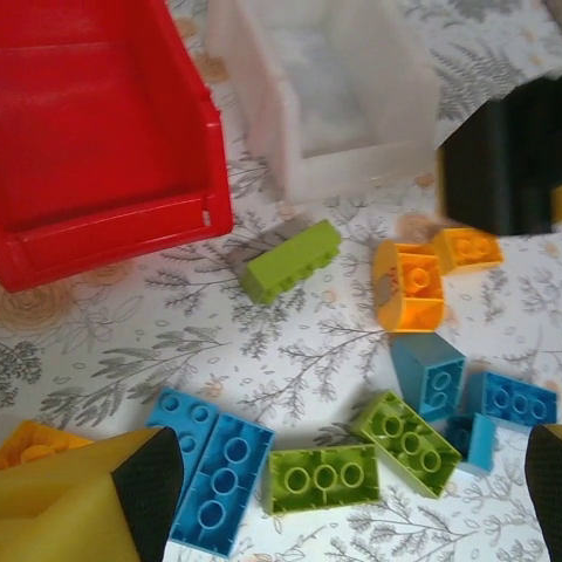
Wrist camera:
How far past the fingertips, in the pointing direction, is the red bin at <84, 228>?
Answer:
0.147 meters
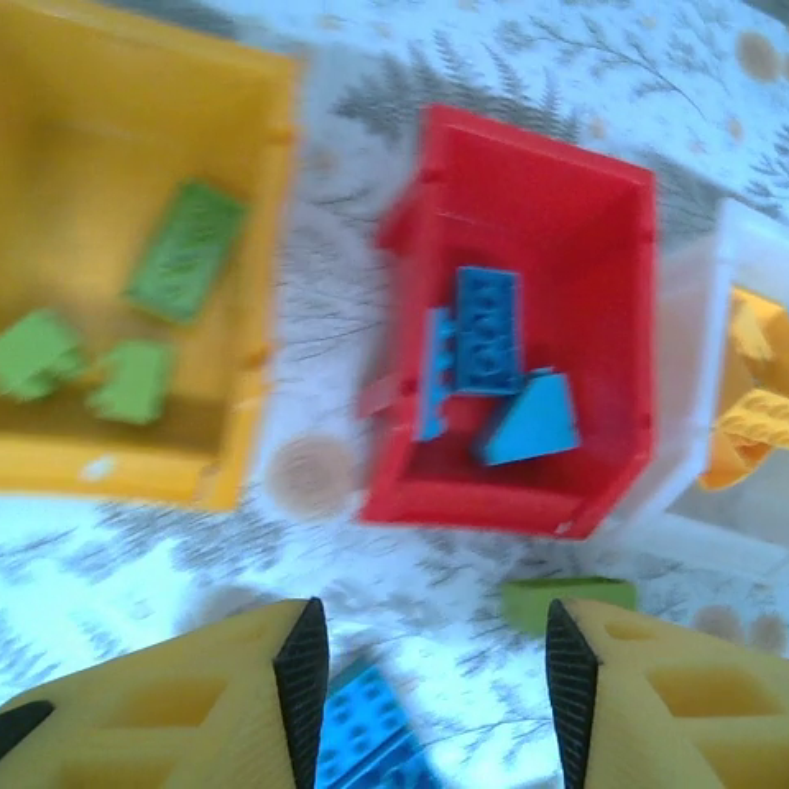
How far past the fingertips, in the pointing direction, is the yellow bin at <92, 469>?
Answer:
0.136 meters
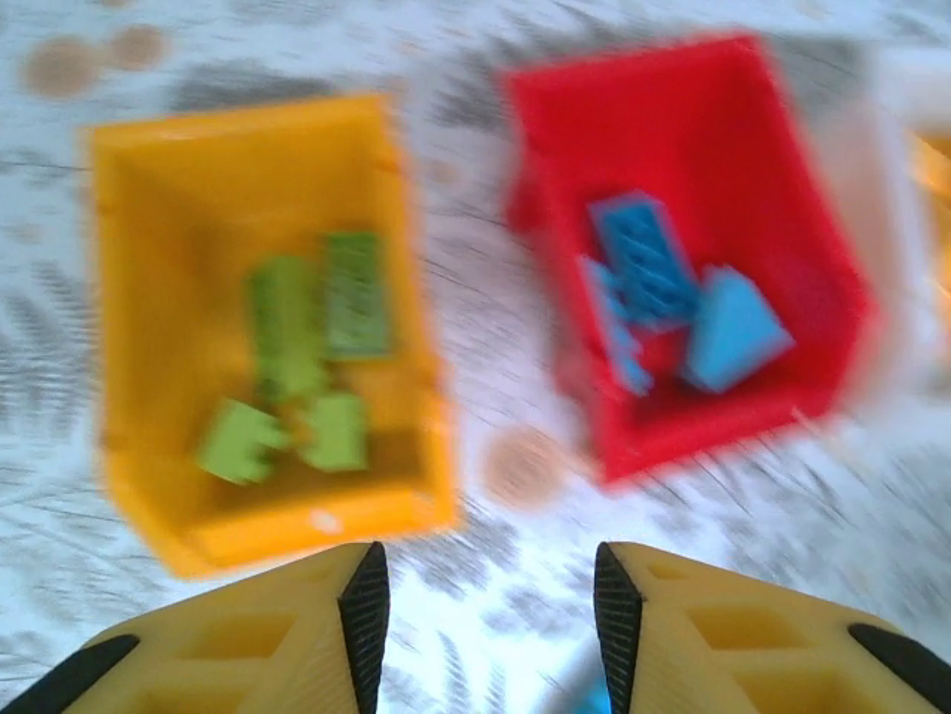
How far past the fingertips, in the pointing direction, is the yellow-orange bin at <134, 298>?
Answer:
0.137 meters
